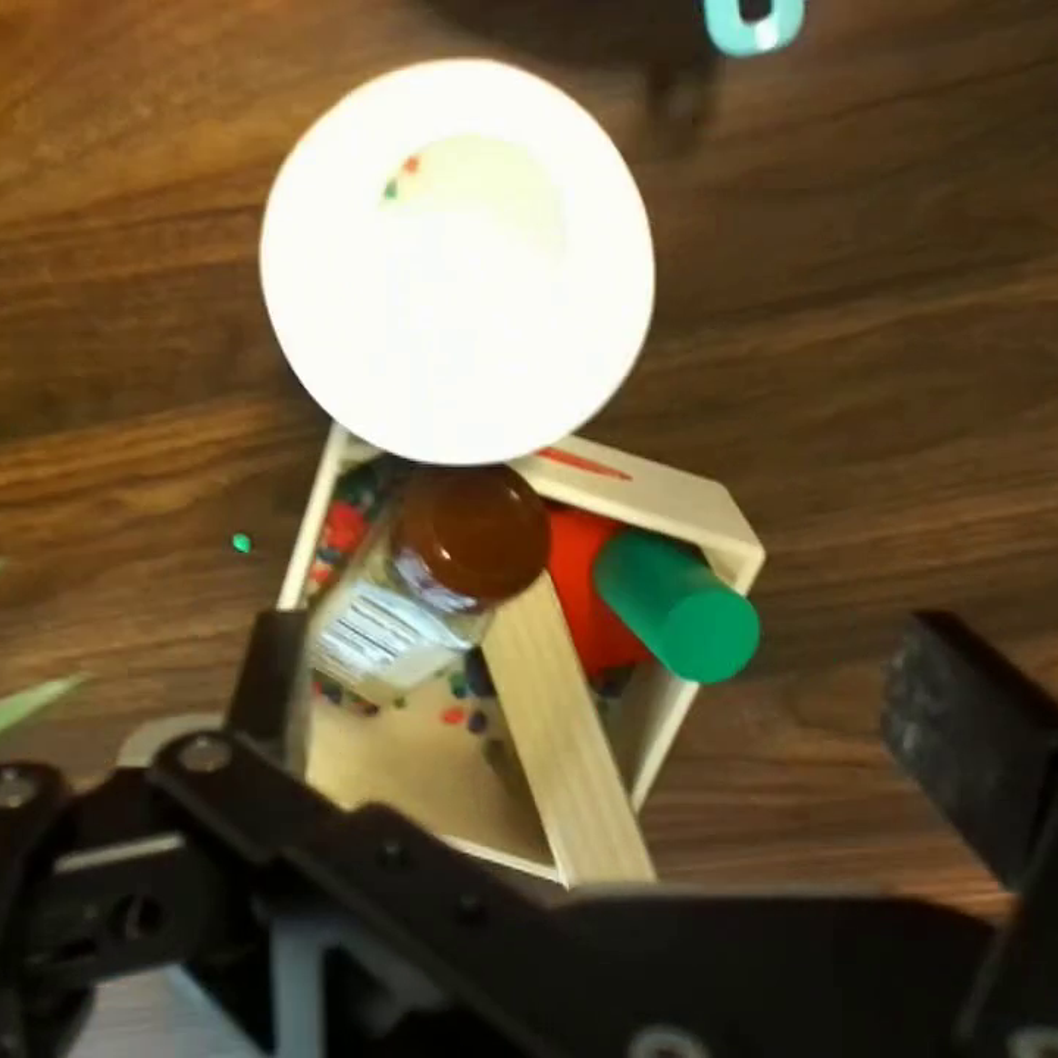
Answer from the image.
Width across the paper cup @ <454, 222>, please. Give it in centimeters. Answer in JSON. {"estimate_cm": 8.6}
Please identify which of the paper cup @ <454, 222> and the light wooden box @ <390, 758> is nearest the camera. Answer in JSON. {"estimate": "paper cup"}
